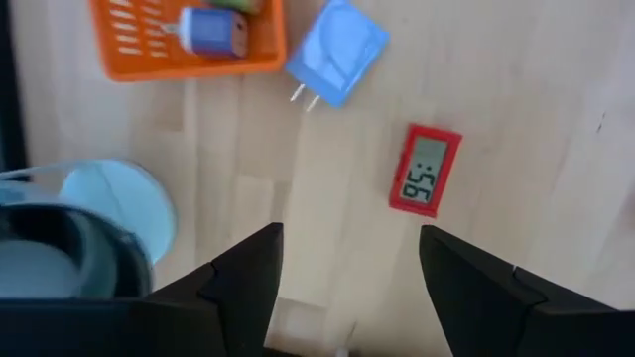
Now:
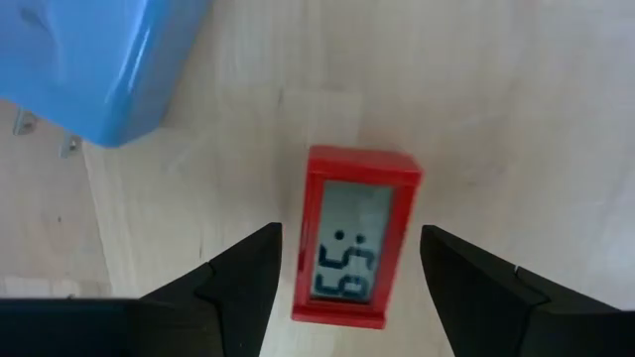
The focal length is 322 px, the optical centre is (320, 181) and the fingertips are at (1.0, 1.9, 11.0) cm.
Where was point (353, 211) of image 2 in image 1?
[427, 153]
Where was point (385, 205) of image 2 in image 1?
[443, 151]
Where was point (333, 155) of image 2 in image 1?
[422, 125]
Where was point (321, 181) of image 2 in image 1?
[415, 136]
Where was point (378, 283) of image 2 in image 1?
[434, 193]
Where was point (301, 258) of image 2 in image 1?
[398, 175]
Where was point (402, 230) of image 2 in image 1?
[449, 165]
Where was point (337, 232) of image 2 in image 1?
[418, 163]
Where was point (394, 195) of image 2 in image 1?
[447, 146]
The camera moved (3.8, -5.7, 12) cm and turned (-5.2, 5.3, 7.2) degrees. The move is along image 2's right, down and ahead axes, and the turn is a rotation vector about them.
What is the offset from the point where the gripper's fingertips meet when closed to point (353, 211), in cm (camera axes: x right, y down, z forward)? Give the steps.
In image 1: (427, 153)
Lens distortion: small
Corrected for the turn = (427, 153) rotated by (5.2, -5.3, -7.2) degrees = (390, 113)
Disparity in y = 113 − 211 = -98 px
Pixels from centre = 113 − 181 = -68 px
Depth = (focal length × move down − pixels from centre × move ahead) ÷ disparity = (322 × (-5.7) − (-68) × 12) ÷ (-98) = (-1835.4 − (-816)) ÷ (-98) = -1019.4 ÷ (-98) = 10.4 cm
Right of the camera = (x − centre x) × depth ÷ focal length = (353 − 320) × 10.4 ÷ 322 = 1.1 cm
Down from the camera = (y − centre y) × depth ÷ focal length = (211 − 181) × 10.4 ÷ 322 = 1.0 cm
Offset = (right, down, depth) − fingertips = (1.1, 1.0, 10.4) − (1.0, 1.9, 11.0) = (0.1, -0.9, -0.6) cm
Between the fingers? maybe
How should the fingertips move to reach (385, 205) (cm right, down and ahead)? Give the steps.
In image 1: (443, 151)
Lens distortion: small
Corrected for the turn = (443, 151) rotated by (5.2, -5.3, -7.2) degrees = (405, 109)
Disparity in y = 109 − 205 = -96 px
Pixels from centre = 109 − 181 = -72 px
Depth = (focal length × move down − pixels from centre × move ahead) ÷ disparity = (322 × (-5.7) − (-72) × 12) ÷ (-96) = (-1835.4 − (-864)) ÷ (-96) = -971.4 ÷ (-96) = 10.1 cm
Right of the camera = (x − centre x) × depth ÷ focal length = (385 − 320) × 10.1 ÷ 322 = 2.0 cm
Down from the camera = (y − centre y) × depth ÷ focal length = (205 − 181) × 10.1 ÷ 322 = 0.8 cm
Offset = (right, down, depth) − fingertips = (2.0, 0.8, 10.1) − (1.0, 1.9, 11.0) = (1.0, -1.1, -0.9) cm
Between the fingers? maybe
